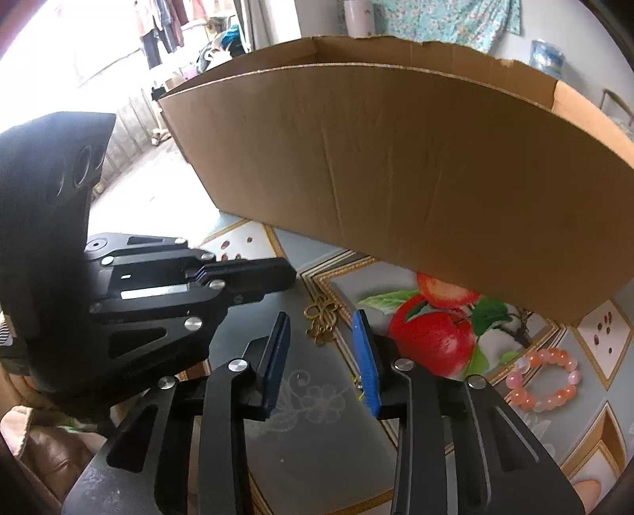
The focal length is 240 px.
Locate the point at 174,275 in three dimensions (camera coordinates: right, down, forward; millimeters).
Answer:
(-84, 8, 118)

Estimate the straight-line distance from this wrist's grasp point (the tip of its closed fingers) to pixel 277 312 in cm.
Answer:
2.9

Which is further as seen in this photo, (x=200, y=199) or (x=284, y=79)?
(x=200, y=199)

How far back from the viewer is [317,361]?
11.6 centimetres

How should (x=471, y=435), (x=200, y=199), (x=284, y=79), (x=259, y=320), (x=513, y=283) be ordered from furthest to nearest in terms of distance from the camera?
(x=200, y=199), (x=259, y=320), (x=513, y=283), (x=284, y=79), (x=471, y=435)

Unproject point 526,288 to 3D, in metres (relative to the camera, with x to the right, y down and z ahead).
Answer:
(0.106, 0.014, 0.094)

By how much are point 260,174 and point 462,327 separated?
13.8 cm

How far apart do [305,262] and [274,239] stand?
31 millimetres

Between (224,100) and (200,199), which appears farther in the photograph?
(200,199)

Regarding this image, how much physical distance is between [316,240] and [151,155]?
209.2 centimetres

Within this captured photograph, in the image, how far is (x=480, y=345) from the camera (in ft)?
0.344

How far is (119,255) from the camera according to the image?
10.6 centimetres

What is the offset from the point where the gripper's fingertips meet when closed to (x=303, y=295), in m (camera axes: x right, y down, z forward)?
(-0.013, -0.017, 0.009)

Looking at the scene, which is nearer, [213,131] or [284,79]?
[284,79]

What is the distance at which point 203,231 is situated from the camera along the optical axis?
0.182m

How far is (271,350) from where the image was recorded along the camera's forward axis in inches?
3.39

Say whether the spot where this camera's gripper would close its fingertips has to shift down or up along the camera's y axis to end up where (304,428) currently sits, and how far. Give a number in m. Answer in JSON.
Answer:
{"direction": "down", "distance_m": 0.044}

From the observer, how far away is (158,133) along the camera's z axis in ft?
5.112

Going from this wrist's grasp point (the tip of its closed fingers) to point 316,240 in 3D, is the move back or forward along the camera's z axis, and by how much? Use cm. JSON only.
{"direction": "forward", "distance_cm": 2.8}

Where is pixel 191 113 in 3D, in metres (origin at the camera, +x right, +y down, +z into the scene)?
(-0.073, -0.082, 0.102)

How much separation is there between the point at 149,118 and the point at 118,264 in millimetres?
2396

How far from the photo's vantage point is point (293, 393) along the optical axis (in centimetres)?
10.8

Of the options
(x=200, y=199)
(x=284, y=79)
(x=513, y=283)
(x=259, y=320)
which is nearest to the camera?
(x=284, y=79)

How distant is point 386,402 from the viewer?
63 millimetres

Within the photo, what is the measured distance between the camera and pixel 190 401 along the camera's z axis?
0.059 metres

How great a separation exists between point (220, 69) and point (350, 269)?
0.182 metres

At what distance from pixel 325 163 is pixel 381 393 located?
9.0cm
